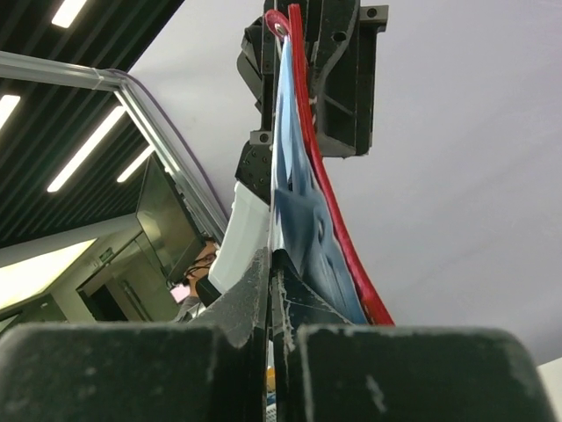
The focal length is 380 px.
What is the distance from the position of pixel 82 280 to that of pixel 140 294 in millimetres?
780

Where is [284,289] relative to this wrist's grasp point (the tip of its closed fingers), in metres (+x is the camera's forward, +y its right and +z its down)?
(-0.050, 0.005, 0.003)

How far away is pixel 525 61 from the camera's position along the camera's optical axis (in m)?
0.578

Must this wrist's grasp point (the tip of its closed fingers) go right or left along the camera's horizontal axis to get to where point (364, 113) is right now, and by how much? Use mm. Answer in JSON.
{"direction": "right", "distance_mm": 56}

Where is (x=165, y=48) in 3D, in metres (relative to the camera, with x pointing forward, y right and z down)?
(0.804, -0.247, -0.346)

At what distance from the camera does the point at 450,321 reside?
70.0cm

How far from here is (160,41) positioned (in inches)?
31.71

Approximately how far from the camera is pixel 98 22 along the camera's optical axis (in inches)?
92.92

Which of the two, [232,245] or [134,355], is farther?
[232,245]

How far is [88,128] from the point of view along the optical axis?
10.493 ft

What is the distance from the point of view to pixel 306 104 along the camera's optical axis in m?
0.158

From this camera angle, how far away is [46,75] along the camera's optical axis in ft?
2.180

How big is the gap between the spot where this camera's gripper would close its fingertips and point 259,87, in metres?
0.234

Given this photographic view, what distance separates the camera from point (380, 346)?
33mm

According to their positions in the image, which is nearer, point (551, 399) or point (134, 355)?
point (134, 355)

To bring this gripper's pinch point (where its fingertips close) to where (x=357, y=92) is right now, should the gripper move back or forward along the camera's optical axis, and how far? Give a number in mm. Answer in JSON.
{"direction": "forward", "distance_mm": 85}

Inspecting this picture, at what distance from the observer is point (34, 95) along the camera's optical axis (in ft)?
8.414

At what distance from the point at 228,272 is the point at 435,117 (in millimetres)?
432

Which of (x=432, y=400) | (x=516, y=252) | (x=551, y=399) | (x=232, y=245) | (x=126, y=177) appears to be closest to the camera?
(x=432, y=400)

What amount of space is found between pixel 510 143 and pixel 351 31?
51.1cm

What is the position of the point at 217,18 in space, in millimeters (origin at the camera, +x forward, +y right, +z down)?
(745, -126, -379)

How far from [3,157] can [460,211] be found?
10.738ft

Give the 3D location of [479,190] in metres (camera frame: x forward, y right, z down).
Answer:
(0.638, 0.331, -0.035)

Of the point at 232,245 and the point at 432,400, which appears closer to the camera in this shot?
the point at 432,400

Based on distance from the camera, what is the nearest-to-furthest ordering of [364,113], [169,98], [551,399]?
1. [364,113]
2. [551,399]
3. [169,98]

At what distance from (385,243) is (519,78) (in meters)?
0.341

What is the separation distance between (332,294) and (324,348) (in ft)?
0.364
